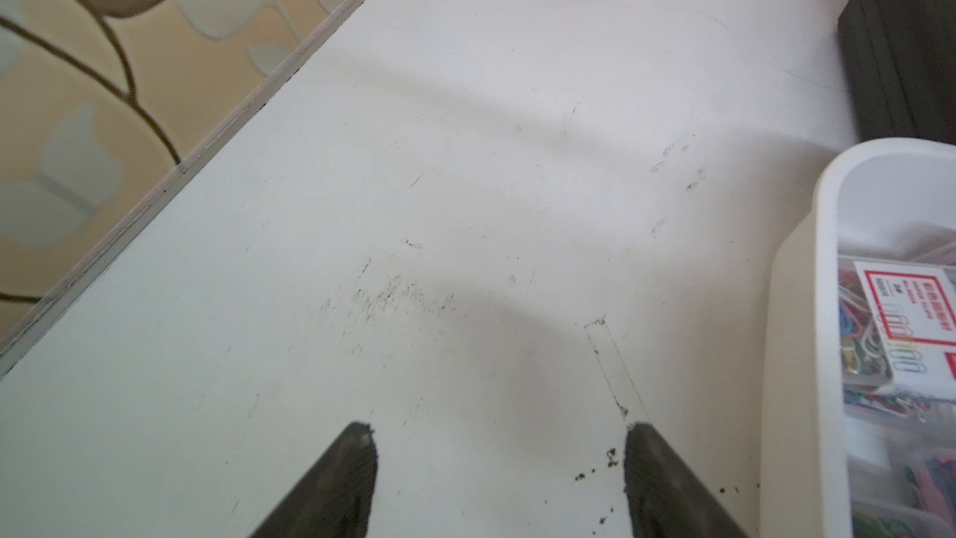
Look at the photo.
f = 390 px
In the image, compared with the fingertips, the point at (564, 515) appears lower.
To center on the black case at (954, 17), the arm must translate right.
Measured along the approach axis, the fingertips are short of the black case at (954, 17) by 197 mm.
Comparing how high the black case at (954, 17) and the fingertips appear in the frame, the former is higher.
